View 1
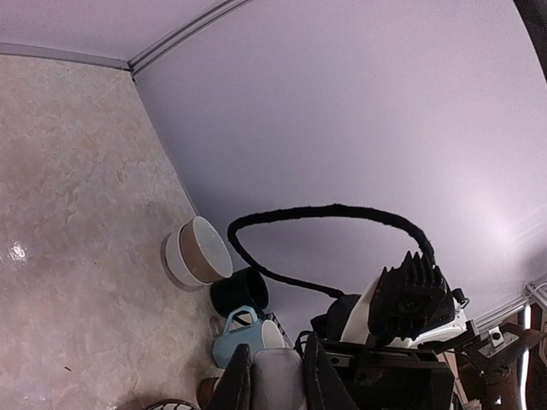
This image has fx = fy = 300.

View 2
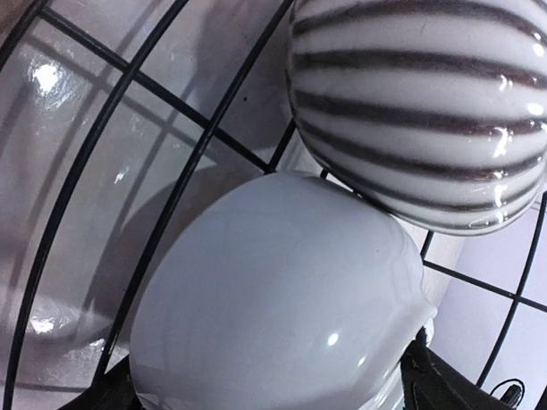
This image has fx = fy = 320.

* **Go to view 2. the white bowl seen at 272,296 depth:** 2.5 inches
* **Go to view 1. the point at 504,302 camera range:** 26.2 inches
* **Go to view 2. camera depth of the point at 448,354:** 28.9 inches
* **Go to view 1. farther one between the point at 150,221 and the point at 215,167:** the point at 215,167
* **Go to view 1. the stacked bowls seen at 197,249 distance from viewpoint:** 17.6 inches
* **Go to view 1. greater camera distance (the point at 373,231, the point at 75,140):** the point at 373,231
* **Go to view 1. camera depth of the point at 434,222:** 25.3 inches
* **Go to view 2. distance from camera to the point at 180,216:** 4.2 inches
